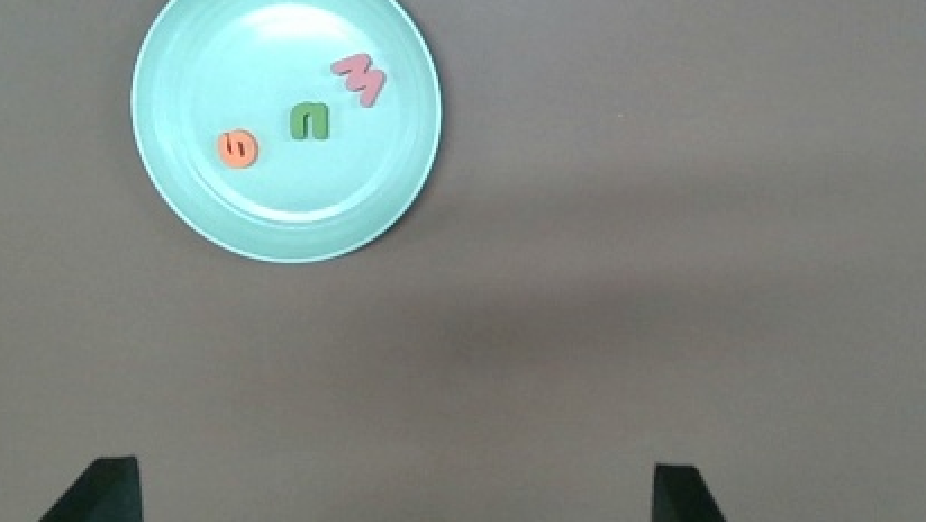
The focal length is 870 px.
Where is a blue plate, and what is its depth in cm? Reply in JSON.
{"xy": [284, 84], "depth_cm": 57.1}
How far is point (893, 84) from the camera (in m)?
0.55
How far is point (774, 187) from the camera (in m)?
0.57
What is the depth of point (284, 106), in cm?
57.3
